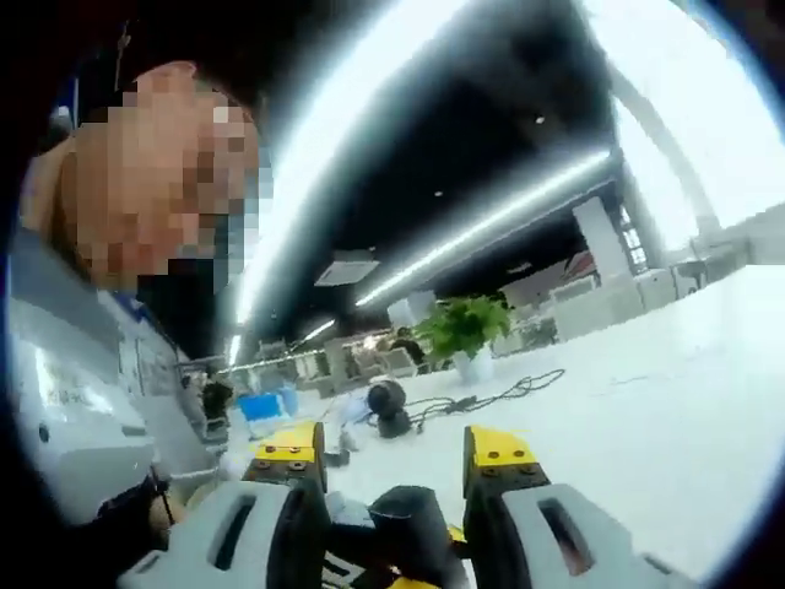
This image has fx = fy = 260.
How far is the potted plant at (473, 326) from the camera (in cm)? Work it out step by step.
True span ≈ 25.4 cm
Edges: (449, 357), (494, 300)
Span in pixels = √((494 − 449)² + (357 − 300)²) = 73 px
Distance = focal length × true span / span in pixels = 260 × 25.4 / 73 = 90.5 cm
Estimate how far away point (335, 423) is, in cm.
83.7
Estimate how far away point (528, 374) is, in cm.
69.9
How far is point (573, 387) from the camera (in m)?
0.455
